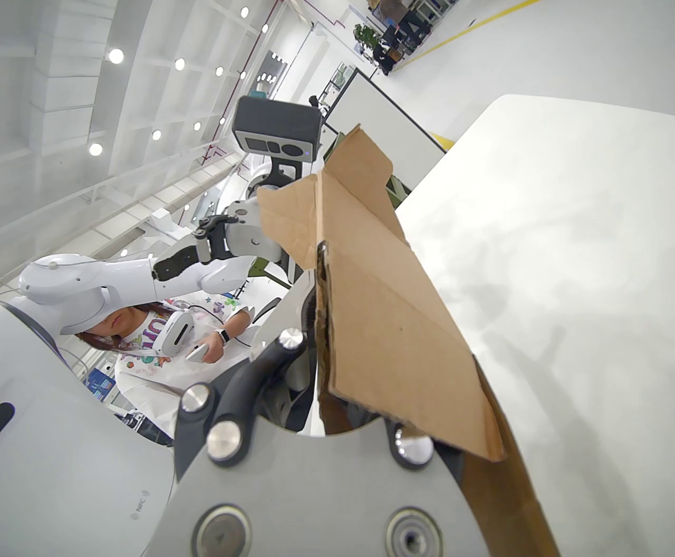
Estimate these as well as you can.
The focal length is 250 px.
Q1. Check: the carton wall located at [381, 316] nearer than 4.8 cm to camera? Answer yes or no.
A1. no

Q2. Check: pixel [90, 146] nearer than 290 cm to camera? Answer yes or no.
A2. no

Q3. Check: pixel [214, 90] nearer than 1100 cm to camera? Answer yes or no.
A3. yes

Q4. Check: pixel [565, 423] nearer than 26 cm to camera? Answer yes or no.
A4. yes

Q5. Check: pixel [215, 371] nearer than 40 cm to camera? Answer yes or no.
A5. no

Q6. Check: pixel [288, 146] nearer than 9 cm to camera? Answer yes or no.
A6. no

